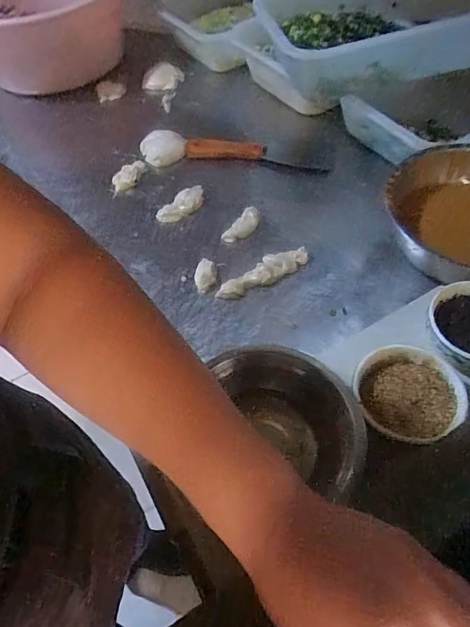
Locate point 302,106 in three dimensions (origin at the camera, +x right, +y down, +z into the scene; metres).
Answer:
(0.114, -0.351, 0.740)

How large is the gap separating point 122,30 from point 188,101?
0.837 ft

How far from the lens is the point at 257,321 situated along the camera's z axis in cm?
51.2

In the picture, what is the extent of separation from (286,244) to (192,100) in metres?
0.587

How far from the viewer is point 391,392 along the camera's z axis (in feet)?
1.317

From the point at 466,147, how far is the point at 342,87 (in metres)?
0.199

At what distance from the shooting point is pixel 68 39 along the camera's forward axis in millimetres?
998

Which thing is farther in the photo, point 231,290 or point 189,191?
point 189,191

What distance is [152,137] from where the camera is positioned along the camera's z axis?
2.422ft

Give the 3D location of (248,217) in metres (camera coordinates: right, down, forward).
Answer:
(0.019, -0.131, 0.597)

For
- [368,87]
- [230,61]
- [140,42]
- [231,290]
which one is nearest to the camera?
[231,290]

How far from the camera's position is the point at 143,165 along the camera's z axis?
2.309ft

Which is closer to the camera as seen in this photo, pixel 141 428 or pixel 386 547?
pixel 386 547

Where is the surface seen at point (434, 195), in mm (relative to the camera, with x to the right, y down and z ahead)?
(257, -152, 562)

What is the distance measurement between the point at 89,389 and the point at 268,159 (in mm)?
544

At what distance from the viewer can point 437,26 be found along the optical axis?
1.699 feet

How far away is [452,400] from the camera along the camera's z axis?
0.386 meters

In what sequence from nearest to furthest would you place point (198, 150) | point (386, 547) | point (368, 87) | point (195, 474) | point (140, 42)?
point (386, 547)
point (195, 474)
point (368, 87)
point (198, 150)
point (140, 42)

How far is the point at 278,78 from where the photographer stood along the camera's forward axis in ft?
2.428

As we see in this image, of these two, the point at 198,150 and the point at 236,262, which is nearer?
the point at 236,262

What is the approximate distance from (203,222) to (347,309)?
23.8 centimetres

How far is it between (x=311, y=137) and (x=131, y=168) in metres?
0.327

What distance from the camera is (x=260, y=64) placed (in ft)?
2.509
